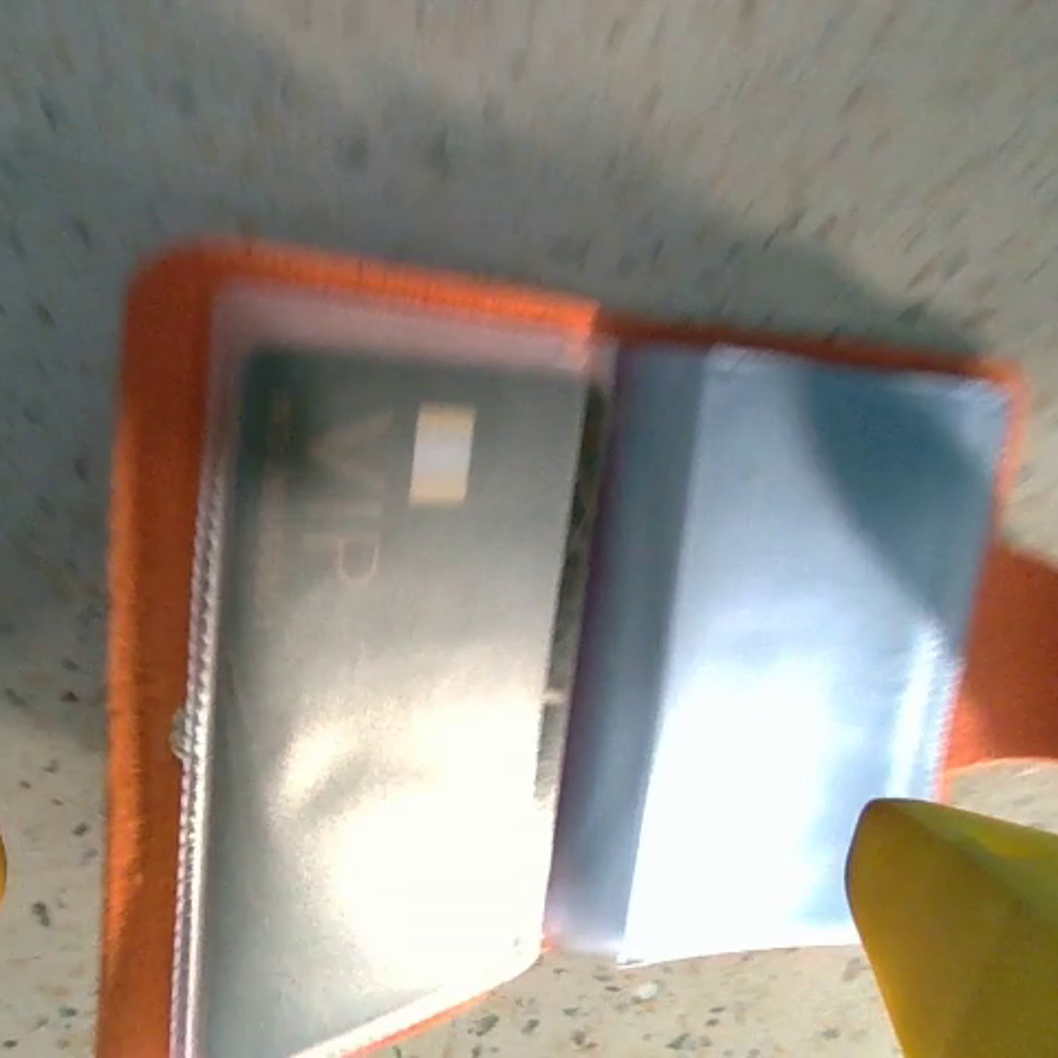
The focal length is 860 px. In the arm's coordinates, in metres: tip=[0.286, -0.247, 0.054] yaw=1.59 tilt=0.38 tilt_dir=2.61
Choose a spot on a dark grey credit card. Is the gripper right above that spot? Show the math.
Dark grey credit card: at (389, 662)
Going straight down, the gripper lands at: (403, 797)
Offset right in the picture ≈ -0.002 m
Offset up in the picture ≈ 0.017 m
Picture right, in the arm's axes = (cos(yaw), sin(yaw)) = (cos(1.59), sin(1.59)) = (-0.019, 1.000)
Picture up, in the arm's axes = (-sin(yaw), cos(yaw)) = (-1.000, -0.019)
Move = offset right · picture right + offset up · picture up = -0.002 · (-0.019, 1.000) + 0.017 · (-1.000, -0.019) = (-0.017, -0.002) m
Target = tip + move = (0.286, -0.247) + (-0.017, -0.002) = (0.269, -0.249) m
Length of the move = √((-0.017)² + (-0.002)²) = 0.017 m
Lined up (within 0.02 m)? 0.017 < 0.02, so yes
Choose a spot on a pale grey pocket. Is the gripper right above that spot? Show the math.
Pale grey pocket: at (796, 640)
Going straight down, the gripper lands at: (403, 797)
Offset right in the picture ≈ 0.064 m
Offset up in the picture ≈ 0.010 m
Picture right, in the arm's axes = (cos(yaw), sin(yaw)) = (cos(1.59), sin(1.59)) = (-0.019, 1.000)
Picture up, in the arm's axes = (-sin(yaw), cos(yaw)) = (-1.000, -0.019)
Move = offset right · picture right + offset up · picture up = 0.064 · (-0.019, 1.000) + 0.010 · (-1.000, -0.019) = (-0.011, 0.064) m
Target = tip + move = (0.286, -0.247) + (-0.011, 0.064) = (0.275, -0.183) m
Length of the move = √((-0.011)² + 0.064²) = 0.065 m
Lined up (within 0.02 m)? 0.065 ≥ 0.02, so no
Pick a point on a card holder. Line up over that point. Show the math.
Card holder: at (157, 662)
Going straight down, the gripper lands at: (403, 797)
Offset right in the picture ≈ -0.028 m
Offset up in the picture ≈ 0.021 m
Picture right, in the arm's axes = (cos(yaw), sin(yaw)) = (cos(1.59), sin(1.59)) = (-0.019, 1.000)
Picture up, in the arm's axes = (-sin(yaw), cos(yaw)) = (-1.000, -0.019)
Move = offset right · picture right + offset up · picture up = -0.028 · (-0.019, 1.000) + 0.021 · (-1.000, -0.019) = (-0.020, -0.028) m
Target = tip + move = (0.286, -0.247) + (-0.020, -0.028) = (0.266, -0.275) m
Length of the move = √((-0.020)² + (-0.028)²) = 0.034 m
Already lined up (within 0.02 m)? 0.034 ≥ 0.02, so no
